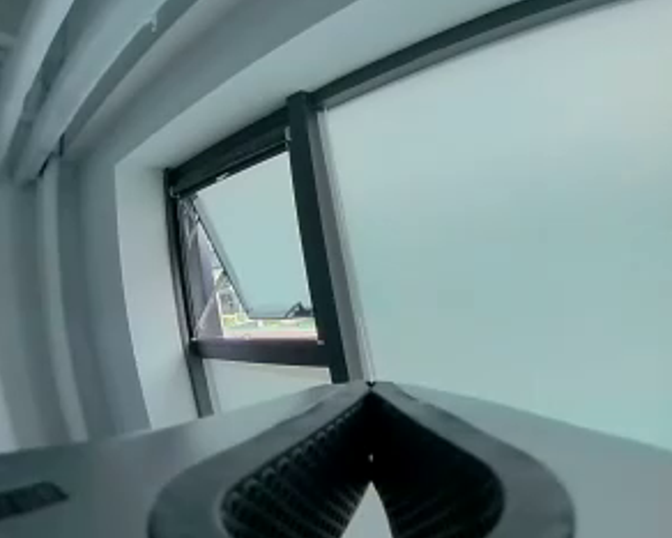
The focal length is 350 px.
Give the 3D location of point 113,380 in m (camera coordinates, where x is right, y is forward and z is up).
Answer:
(-1.151, 1.685, -0.610)

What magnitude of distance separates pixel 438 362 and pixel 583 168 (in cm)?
68.6

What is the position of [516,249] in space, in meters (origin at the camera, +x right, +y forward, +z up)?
(0.477, 0.853, 0.041)

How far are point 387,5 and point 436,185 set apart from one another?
50.5cm

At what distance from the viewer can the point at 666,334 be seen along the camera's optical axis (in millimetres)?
662

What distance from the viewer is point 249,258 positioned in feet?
5.441

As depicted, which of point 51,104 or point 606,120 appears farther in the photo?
point 51,104

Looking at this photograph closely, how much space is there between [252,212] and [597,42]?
138.5 centimetres

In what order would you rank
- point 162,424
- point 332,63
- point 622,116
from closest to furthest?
point 622,116, point 332,63, point 162,424

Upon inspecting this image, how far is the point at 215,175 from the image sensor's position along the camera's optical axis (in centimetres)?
143.1

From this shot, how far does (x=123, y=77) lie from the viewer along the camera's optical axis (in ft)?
3.660

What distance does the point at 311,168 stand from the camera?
1.088m

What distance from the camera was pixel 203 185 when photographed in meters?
1.496

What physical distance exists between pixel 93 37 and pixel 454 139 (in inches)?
45.26

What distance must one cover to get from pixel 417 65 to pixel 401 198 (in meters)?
0.406

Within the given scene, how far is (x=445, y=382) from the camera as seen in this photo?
3.398ft

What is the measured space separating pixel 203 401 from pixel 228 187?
1.038 metres

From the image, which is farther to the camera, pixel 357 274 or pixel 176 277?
pixel 176 277

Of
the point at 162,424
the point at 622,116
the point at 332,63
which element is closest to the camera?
the point at 622,116

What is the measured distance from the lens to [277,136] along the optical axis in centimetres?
118.0

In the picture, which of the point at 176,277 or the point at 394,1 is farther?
the point at 176,277

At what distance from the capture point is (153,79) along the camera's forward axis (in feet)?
3.844

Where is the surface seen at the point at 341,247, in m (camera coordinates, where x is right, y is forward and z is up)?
(0.018, 1.136, 0.070)
